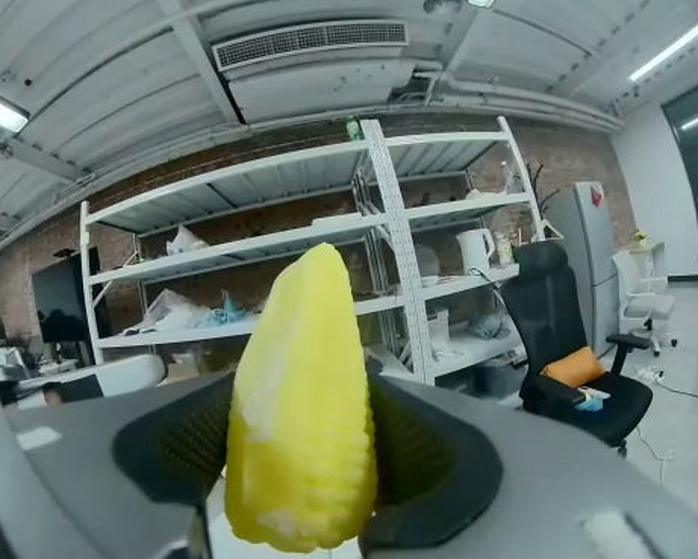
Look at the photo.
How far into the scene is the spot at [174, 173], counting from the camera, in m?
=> 1.51 m.
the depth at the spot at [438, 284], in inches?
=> 47 in.
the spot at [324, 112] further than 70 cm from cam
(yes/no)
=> Yes.
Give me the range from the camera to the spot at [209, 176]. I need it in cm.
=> 97 cm.
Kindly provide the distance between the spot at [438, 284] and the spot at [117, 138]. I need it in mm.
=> 2906 mm.
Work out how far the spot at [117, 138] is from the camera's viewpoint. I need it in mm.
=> 1213 mm.
